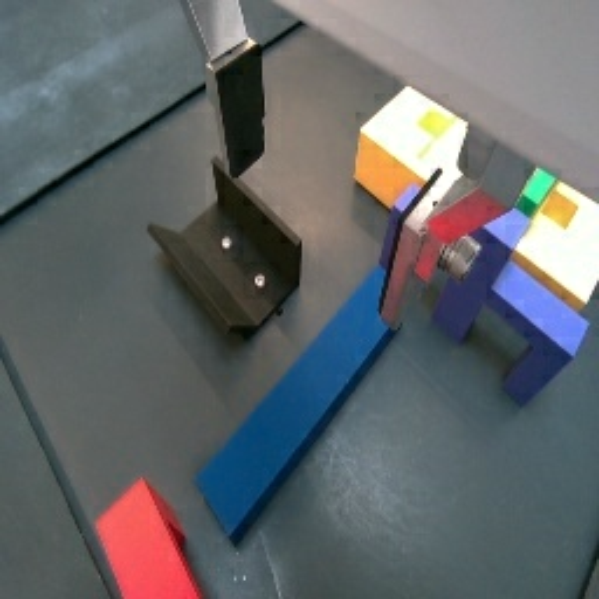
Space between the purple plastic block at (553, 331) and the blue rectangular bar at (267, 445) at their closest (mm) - 71 millimetres
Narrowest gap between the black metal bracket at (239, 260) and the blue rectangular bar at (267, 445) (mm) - 52 millimetres
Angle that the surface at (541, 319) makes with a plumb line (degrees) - 89°
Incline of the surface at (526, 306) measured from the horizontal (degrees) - 2°
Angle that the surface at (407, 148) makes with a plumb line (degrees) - 90°
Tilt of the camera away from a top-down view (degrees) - 34°
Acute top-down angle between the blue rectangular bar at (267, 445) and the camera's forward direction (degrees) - 43°
